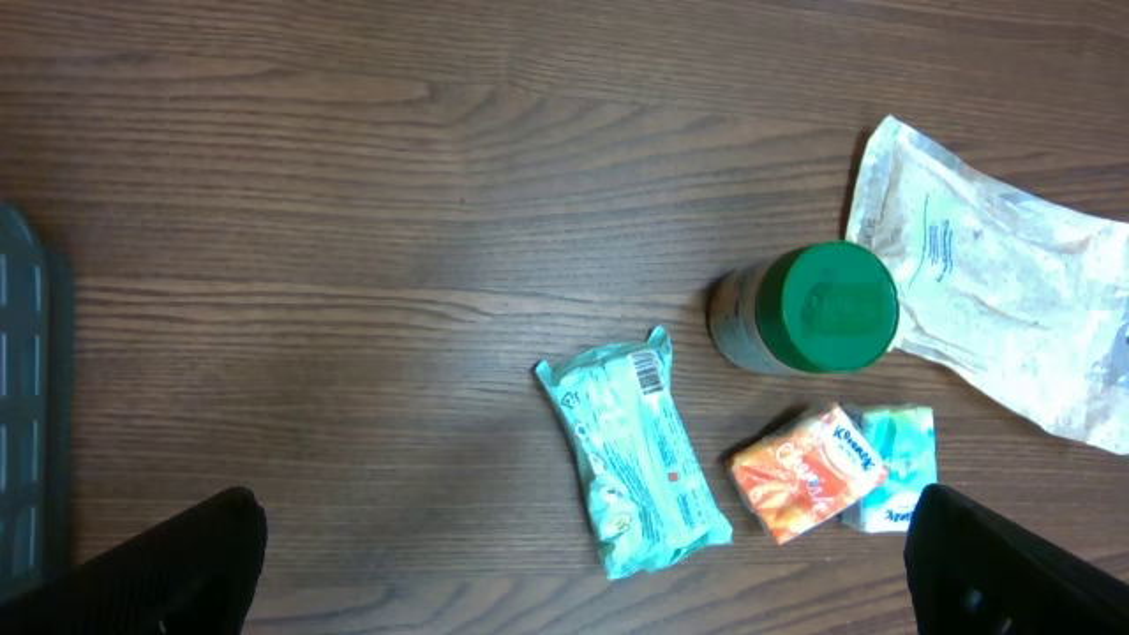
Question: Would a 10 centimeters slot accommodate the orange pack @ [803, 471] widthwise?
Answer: Yes.

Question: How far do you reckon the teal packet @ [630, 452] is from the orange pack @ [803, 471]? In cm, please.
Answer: ~10.1 centimeters

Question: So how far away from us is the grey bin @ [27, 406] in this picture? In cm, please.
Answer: Around 25.2 centimeters.

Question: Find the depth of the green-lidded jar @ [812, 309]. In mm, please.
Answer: It's about 277 millimeters away.

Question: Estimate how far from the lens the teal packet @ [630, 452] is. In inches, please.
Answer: 12.5 inches or so.

